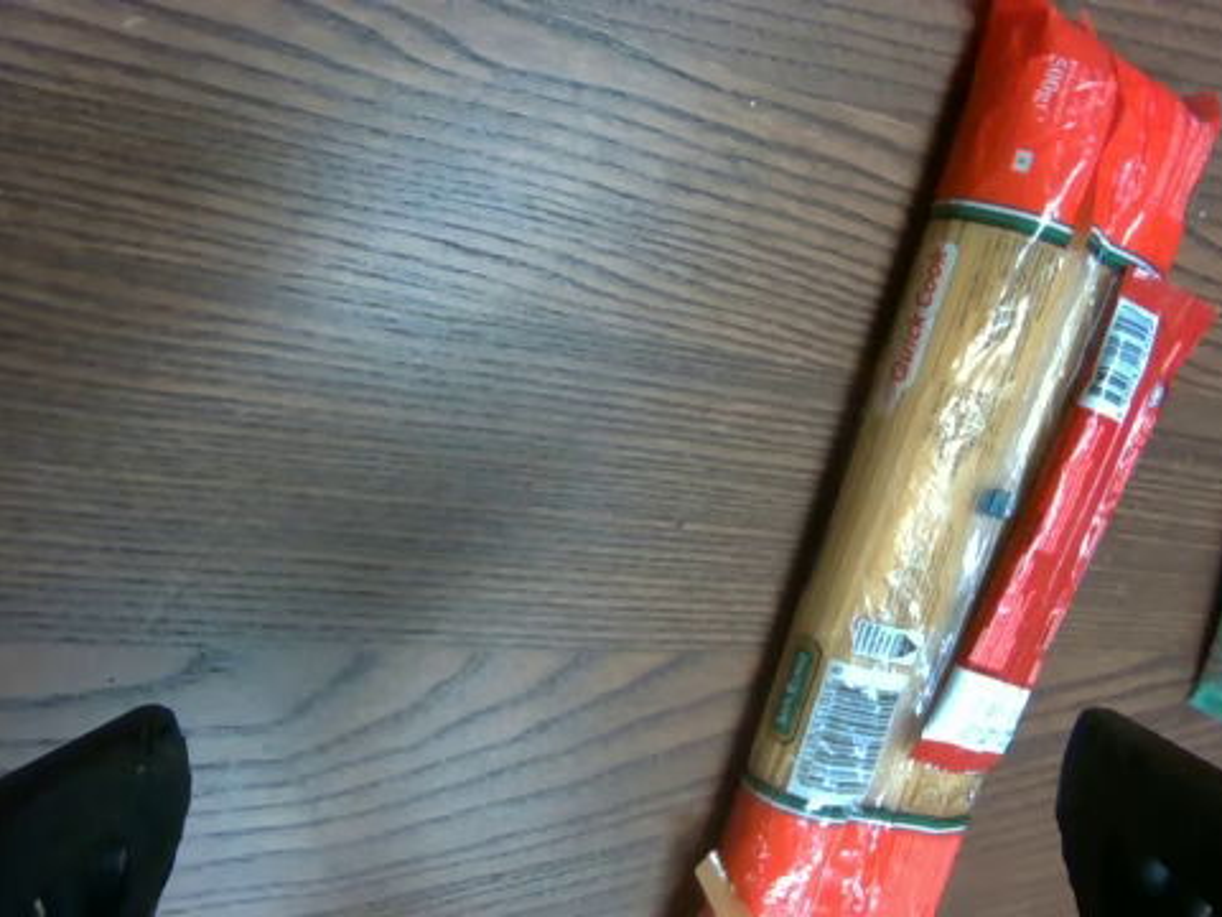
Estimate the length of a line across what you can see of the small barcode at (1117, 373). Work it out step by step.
True size ≈ 3.1 cm
Edges: (1102, 412), (1142, 310)
Size in pixels = √((1142 − 1102)² + (412 − 310)²) = 110 px
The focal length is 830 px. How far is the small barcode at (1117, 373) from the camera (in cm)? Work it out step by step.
Depth = focal length × true size ÷ size in pixels = 830 × 3.1 ÷ 110 = 23.4 cm
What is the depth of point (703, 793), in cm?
26.9
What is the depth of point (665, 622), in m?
0.249
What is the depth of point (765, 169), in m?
0.227
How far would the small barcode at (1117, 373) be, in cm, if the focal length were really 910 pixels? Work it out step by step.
Depth = focal length × true size ÷ size in pixels = 910 × 3.1 ÷ 110 = 25.6 cm
